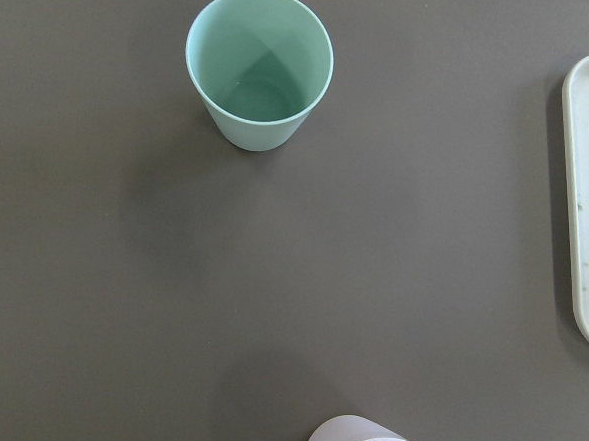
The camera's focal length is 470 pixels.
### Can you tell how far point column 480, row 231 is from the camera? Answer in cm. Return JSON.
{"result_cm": 32.7}

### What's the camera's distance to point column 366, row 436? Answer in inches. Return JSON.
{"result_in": 9.3}

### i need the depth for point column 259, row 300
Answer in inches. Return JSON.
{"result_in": 11.9}

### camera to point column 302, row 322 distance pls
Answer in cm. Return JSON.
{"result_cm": 30.4}

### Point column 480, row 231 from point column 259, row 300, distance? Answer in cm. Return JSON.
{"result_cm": 16.1}

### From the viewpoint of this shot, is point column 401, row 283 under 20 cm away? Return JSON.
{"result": false}

